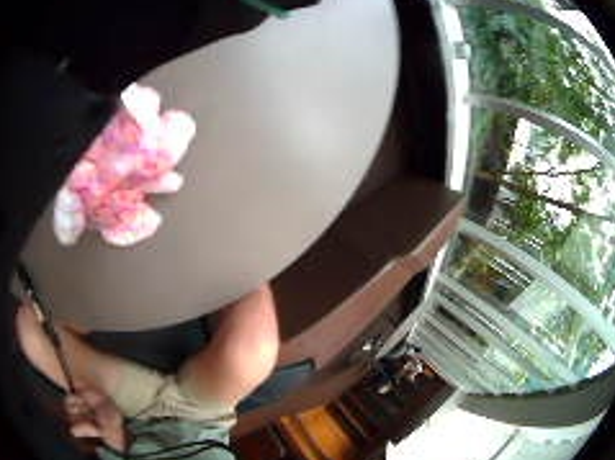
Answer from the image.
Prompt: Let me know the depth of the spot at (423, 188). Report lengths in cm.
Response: About 104.6cm

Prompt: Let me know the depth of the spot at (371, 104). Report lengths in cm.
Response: About 29.9cm

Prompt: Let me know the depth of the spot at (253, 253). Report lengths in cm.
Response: About 32.2cm

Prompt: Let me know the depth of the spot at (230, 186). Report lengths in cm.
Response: About 24.5cm

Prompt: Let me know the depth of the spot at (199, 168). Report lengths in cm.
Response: About 21.0cm

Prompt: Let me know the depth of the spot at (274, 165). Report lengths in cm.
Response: About 26.5cm

